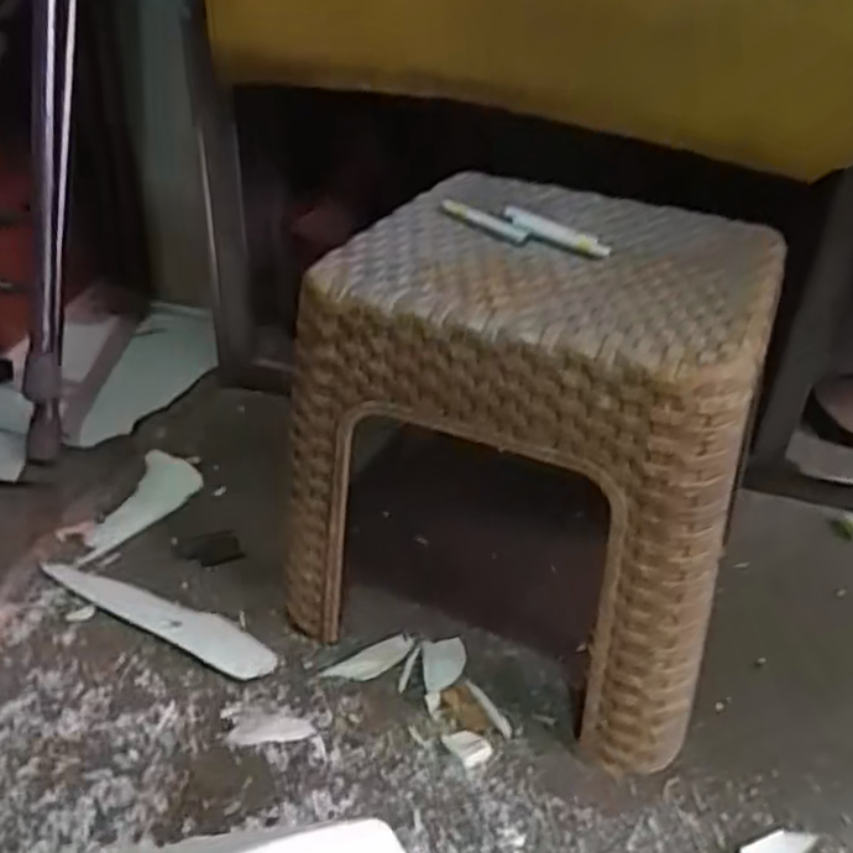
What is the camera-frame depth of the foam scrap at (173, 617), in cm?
67.6
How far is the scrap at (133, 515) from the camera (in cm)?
79.1
